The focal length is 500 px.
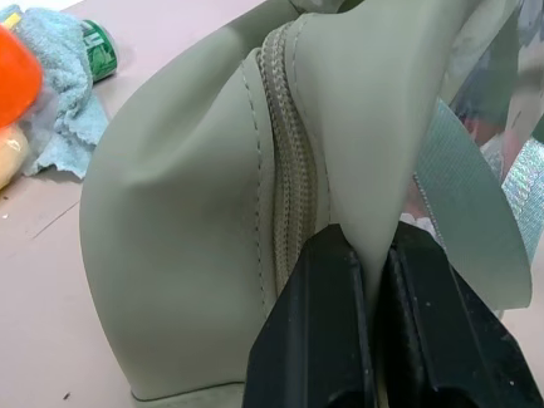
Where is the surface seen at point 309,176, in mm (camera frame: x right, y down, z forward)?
(7, -5, 97)

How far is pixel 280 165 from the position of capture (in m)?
0.097

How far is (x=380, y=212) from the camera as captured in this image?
7.7 cm

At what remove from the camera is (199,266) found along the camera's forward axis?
103 millimetres

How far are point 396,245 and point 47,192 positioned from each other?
324 millimetres

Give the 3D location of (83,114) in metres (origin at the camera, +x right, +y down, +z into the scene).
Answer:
(-0.149, -0.071, 0.409)

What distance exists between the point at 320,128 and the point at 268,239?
0.089 ft

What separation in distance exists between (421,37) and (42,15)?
1.425 ft

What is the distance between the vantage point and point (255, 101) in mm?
95

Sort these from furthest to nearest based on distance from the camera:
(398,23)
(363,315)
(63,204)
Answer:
(63,204) → (398,23) → (363,315)

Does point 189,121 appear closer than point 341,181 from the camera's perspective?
No

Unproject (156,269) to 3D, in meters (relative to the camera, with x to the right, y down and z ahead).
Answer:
(-0.023, 0.013, 0.103)

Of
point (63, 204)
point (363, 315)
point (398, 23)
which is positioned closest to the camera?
point (363, 315)

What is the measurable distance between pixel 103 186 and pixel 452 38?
75mm

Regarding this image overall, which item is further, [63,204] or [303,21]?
[63,204]

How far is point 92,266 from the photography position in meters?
0.103

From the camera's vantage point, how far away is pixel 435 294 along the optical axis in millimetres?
66

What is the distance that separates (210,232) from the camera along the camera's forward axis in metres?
0.101

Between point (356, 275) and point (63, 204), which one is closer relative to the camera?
point (356, 275)

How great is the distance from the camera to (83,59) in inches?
16.94

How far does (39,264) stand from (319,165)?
9.89 inches

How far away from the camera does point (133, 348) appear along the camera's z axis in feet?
0.360
